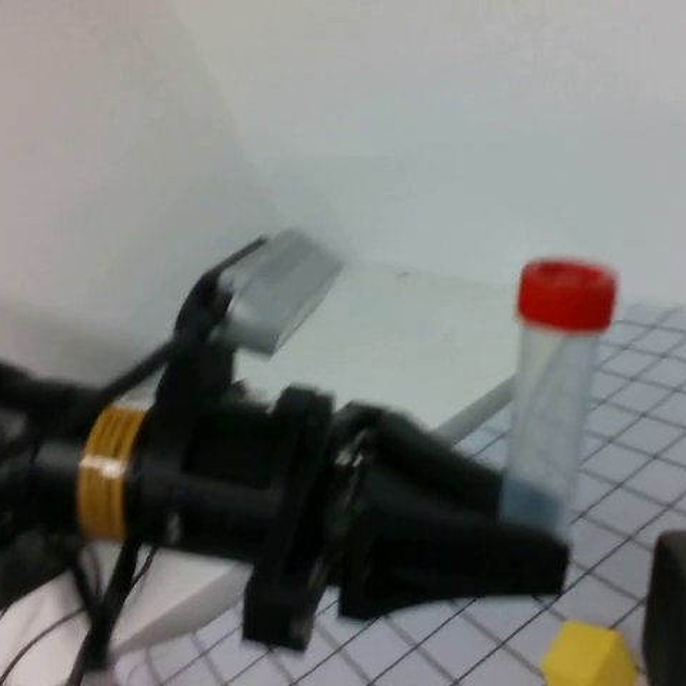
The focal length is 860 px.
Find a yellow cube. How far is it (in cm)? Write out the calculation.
Location: (588, 653)
Edge pixels: (546, 653), (629, 653)
Span in the image = 629 − 546 = 83 px
True span ≈ 4.5 cm
Depth = focal length × true span / span in the image = 860 × 4.5 / 83 = 46.6 cm
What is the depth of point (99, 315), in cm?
141.0
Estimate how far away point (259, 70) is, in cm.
124.5
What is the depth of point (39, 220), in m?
1.332
